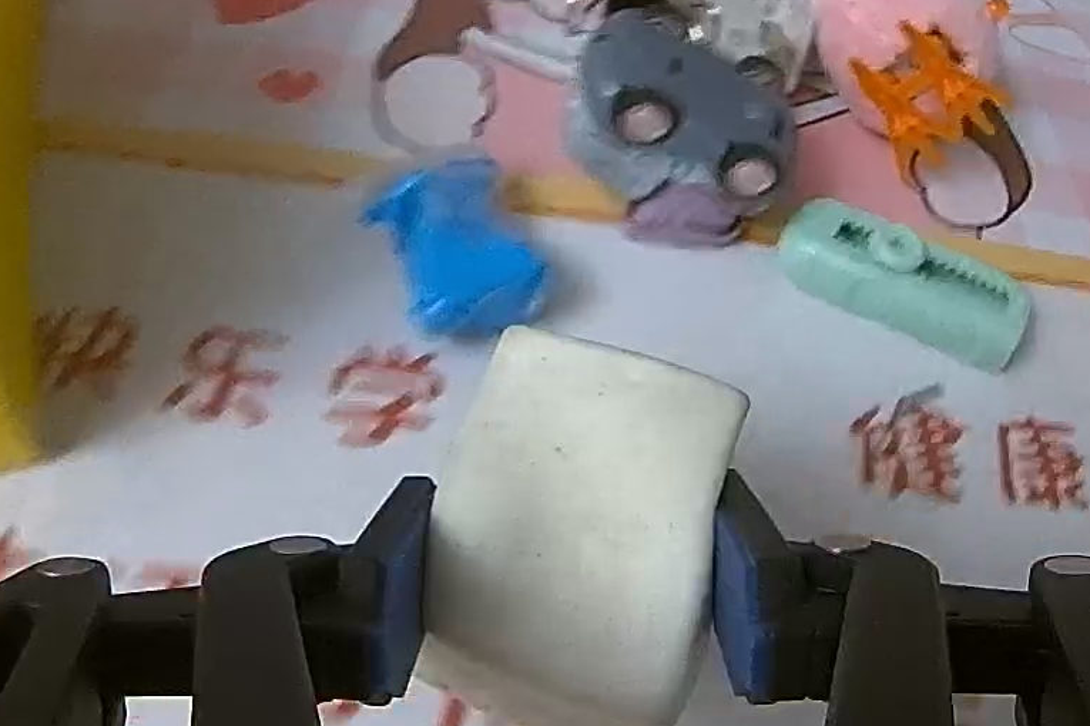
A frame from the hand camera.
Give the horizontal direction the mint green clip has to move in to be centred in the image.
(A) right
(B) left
B
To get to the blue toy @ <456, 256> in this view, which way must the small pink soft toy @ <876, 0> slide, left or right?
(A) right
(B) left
B
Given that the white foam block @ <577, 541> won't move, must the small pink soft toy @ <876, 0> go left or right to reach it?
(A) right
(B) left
B
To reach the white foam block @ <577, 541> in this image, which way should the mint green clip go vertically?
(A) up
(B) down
B
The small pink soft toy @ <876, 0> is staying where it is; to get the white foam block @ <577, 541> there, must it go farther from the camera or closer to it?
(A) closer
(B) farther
B
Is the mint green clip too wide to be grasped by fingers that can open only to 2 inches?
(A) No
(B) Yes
A
